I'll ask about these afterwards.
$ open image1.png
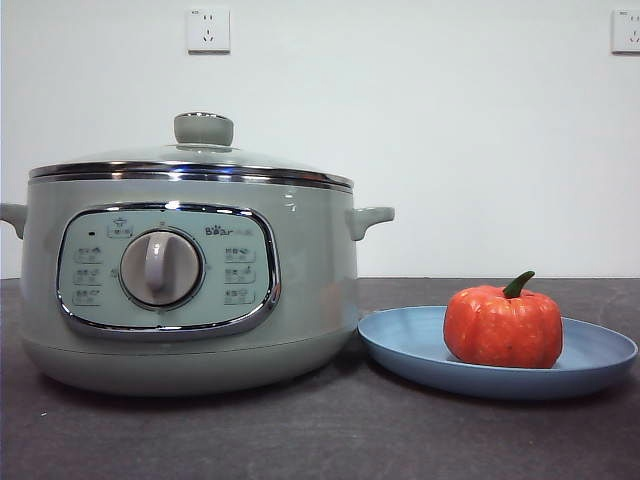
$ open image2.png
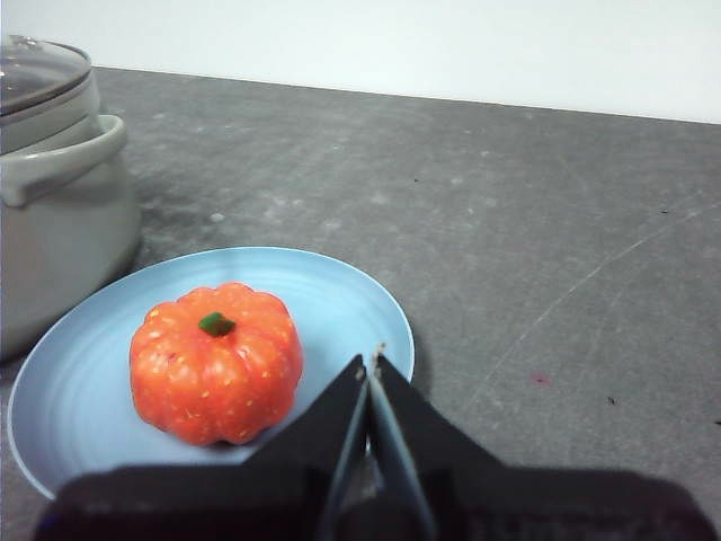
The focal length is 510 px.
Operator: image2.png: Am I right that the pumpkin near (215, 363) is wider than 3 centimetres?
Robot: Yes.
